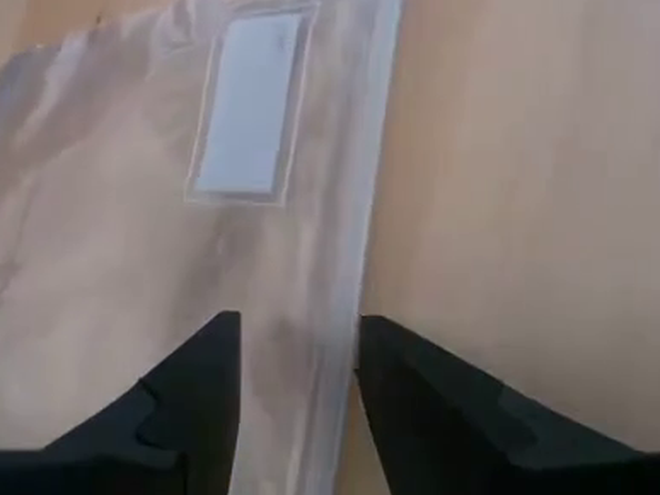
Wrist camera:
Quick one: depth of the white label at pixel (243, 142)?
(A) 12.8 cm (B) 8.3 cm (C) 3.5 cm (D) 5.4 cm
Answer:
(A)
